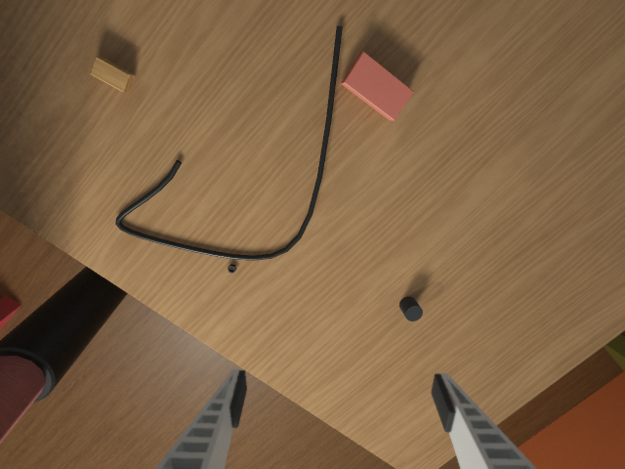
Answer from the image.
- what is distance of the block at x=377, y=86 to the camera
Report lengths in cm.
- 35.5cm.
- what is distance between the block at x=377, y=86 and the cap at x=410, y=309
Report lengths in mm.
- 276mm.
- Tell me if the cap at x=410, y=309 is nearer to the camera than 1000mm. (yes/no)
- Yes.
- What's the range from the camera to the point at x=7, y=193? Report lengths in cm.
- 37.2cm.
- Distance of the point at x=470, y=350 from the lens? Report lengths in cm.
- 51.8cm.
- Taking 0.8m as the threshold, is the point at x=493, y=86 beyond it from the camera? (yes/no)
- No.
